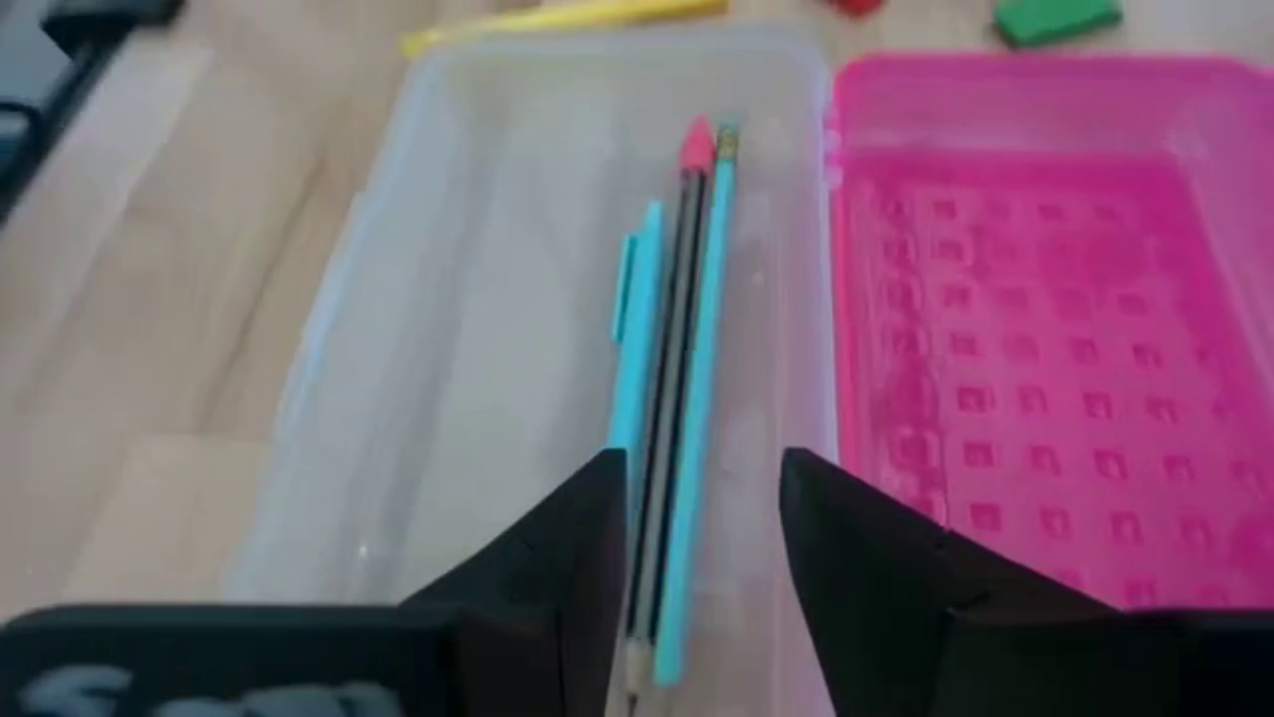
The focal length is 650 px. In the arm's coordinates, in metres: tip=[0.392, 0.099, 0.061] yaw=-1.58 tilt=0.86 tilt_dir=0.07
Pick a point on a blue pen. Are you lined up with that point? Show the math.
Blue pen: pixel (691, 461)
Spot straight below the gripper: (702, 554)
Gap right in the picture ≈ -0.002 m
Gap up in the picture ≈ 0.023 m
Picture right, in the arm's axes = (cos(yaw), sin(yaw)) = (cos(-1.58), sin(-1.58)) = (-0.009, -1.000)
Picture up, in the arm's axes = (-sin(yaw), cos(yaw)) = (1.000, -0.009)
Move = gap right × picture right + gap up × picture up = -0.002 × (-0.009, -1.000) + 0.023 × (1.000, -0.009) = (0.023, 0.002) m
New position = tip + move = (0.392, 0.099) + (0.023, 0.002) = (0.415, 0.101) m
Distance to move = √(0.023² + 0.002²) = 0.023 m
Lined up (within 0.02 m)? 0.023 ≥ 0.02, so no
